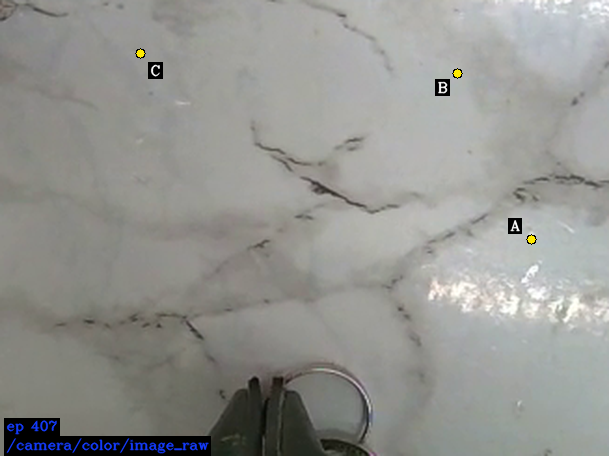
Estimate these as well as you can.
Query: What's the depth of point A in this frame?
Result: Around 14.0cm.
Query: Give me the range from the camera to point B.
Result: Close to 13.4cm.
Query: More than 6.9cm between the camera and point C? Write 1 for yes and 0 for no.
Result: 1
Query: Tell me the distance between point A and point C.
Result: Straight line: 8.0cm.
